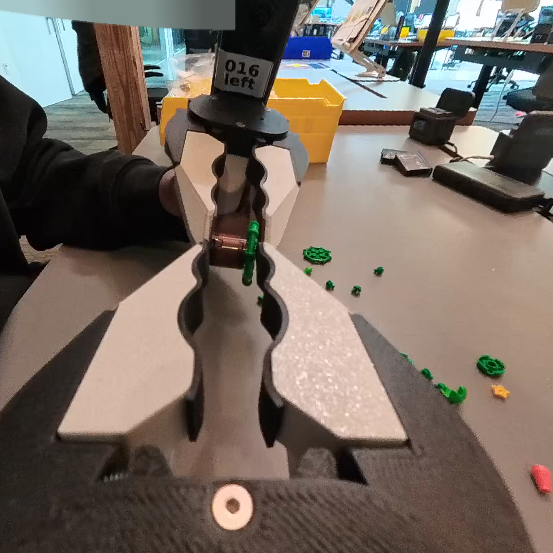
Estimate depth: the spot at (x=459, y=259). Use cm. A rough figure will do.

38cm

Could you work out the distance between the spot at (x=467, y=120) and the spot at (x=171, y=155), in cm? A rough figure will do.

89cm

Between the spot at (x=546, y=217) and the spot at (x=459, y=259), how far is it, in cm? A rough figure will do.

21cm

